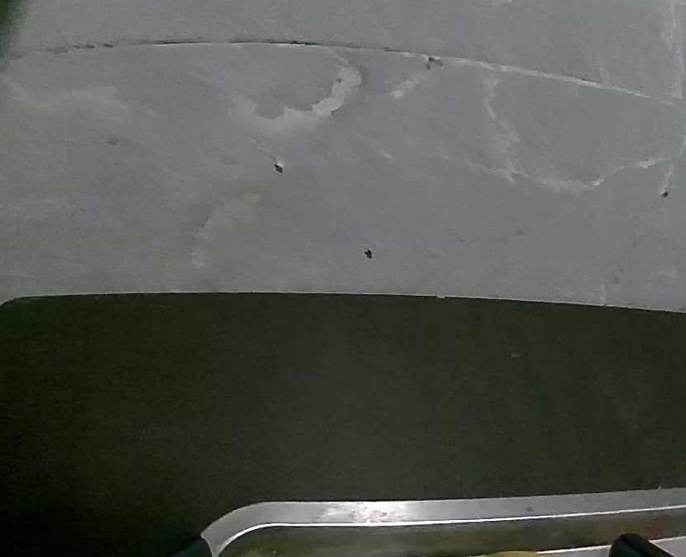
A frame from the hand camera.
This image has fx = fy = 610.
the metal tray located at [485, 513] depth from viewpoint = 232 millimeters
depth gap the spot at pixel [592, 316] vs the dark table located at [403, 394] = 59 millimeters
the spot at pixel [226, 195] camera range = 292 millimeters
